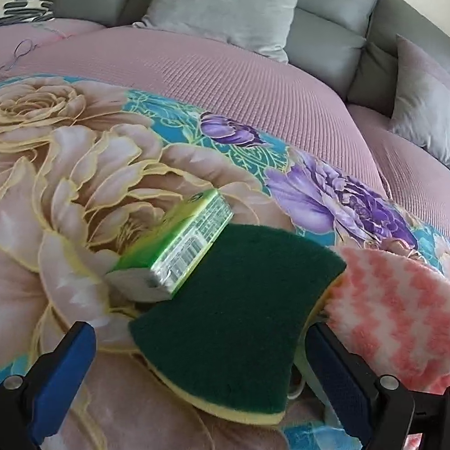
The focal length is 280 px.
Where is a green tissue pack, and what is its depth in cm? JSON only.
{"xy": [153, 269], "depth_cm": 11.4}
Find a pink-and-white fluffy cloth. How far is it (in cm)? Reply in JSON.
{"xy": [366, 312], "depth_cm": 10.4}
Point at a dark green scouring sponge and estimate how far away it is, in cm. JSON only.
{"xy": [220, 345], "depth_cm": 10.6}
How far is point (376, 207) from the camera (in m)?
0.275
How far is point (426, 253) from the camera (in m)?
0.253
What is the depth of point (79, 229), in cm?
16.5
